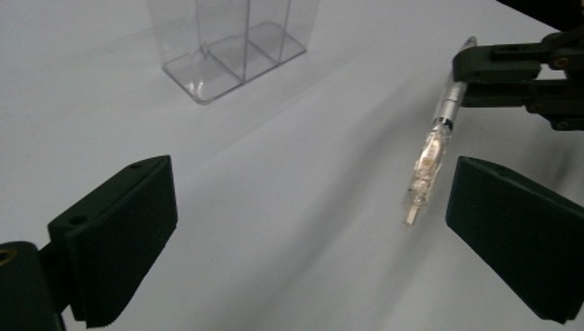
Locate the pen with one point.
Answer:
(431, 156)

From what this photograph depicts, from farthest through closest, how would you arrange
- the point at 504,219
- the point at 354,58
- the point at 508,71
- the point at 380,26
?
the point at 380,26
the point at 354,58
the point at 508,71
the point at 504,219

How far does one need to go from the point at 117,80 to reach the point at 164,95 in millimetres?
40

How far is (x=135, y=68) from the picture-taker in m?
0.244

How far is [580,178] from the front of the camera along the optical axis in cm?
25.9

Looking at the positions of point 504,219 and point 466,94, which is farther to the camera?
point 466,94

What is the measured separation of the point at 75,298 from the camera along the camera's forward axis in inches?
2.36

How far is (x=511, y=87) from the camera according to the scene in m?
0.177

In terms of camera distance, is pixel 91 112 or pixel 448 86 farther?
pixel 91 112

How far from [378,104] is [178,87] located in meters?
0.171

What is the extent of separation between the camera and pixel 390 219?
20.4 centimetres

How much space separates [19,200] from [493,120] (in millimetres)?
372

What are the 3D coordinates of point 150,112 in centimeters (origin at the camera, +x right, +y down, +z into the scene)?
(-10.5, -4.0, 22.2)

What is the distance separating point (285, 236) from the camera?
185mm

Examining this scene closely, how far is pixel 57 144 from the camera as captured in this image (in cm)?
19.5

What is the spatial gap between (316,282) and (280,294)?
0.022m

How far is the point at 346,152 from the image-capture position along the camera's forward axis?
0.755 ft

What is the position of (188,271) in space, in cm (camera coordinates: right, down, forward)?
(-5.8, 5.8, 16.5)
